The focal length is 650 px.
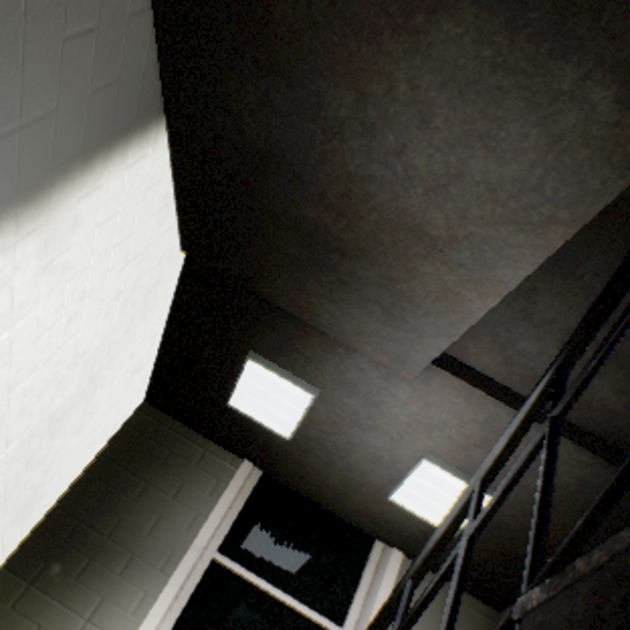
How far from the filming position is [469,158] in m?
2.05

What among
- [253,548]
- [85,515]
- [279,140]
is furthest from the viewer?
[253,548]

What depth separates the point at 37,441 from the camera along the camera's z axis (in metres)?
3.05

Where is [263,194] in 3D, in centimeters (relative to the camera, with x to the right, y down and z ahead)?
(-23, -49, 278)

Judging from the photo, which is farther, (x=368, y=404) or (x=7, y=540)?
(x=368, y=404)

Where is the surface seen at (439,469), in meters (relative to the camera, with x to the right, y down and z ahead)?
(0.75, 0.97, 4.00)

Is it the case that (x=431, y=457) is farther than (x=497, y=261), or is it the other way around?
(x=431, y=457)

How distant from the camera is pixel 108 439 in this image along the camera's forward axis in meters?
4.32

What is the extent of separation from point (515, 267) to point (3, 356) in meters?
1.88

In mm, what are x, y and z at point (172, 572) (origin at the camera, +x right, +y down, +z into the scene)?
(-900, 1636, 3839)

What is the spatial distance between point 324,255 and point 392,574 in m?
2.60

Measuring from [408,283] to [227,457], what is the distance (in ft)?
7.93

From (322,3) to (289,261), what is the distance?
1.46 m

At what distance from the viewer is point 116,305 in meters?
3.18

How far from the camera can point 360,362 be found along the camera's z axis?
3844 mm

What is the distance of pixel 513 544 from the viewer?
4177 mm

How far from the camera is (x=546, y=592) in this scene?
0.96m

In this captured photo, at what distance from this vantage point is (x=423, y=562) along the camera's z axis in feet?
5.71

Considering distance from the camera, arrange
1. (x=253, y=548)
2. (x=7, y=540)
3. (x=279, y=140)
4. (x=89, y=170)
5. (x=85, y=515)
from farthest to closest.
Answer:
(x=253, y=548) > (x=85, y=515) > (x=7, y=540) > (x=279, y=140) > (x=89, y=170)

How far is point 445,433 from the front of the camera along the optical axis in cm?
390

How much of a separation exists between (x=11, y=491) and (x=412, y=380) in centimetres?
227

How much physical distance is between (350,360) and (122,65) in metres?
2.19

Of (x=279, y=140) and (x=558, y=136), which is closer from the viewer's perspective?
(x=558, y=136)
